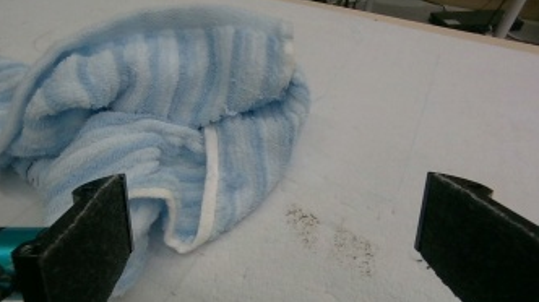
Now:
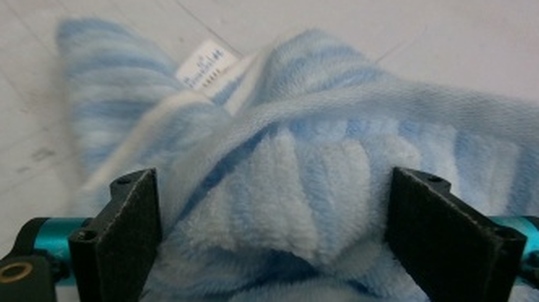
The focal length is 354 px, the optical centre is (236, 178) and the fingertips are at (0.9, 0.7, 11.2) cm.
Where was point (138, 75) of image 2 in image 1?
[13, 71]
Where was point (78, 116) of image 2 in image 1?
out of view
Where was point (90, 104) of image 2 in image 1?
out of view
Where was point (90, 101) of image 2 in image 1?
out of view
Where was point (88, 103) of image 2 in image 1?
out of view
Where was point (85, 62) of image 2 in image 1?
out of view
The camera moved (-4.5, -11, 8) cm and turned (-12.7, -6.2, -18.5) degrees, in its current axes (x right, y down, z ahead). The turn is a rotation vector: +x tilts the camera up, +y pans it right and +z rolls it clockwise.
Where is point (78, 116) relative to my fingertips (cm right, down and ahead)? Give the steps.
Match in image 1: out of view, so can't triangulate
Depth by eye ~ 13.8 cm
Right of the camera = (x - centre x) * depth / focal length = (78 - 236) * 13.8 / 354 = -6.2 cm
Down from the camera = (y - centre y) * depth / focal length = (116 - 178) * 13.8 / 354 = -2.4 cm
From the fingertips = (right, down, depth) - fingertips = (-6.2, -2.4, 13.8) - (0.9, 0.7, 11.2) = (-7.1, -3.1, 2.6) cm
Between the fingers? no
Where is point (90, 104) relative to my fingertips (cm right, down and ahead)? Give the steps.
Match in image 1: out of view, so can't triangulate
Depth by eye ~ 13.4 cm
Right of the camera = (x - centre x) * depth / focal length = (90 - 236) * 13.4 / 354 = -5.5 cm
Down from the camera = (y - centre y) * depth / focal length = (104 - 178) * 13.4 / 354 = -2.8 cm
From the fingertips = (right, down, depth) - fingertips = (-5.5, -2.8, 13.4) - (0.9, 0.7, 11.2) = (-6.4, -3.5, 2.2) cm
Between the fingers? no
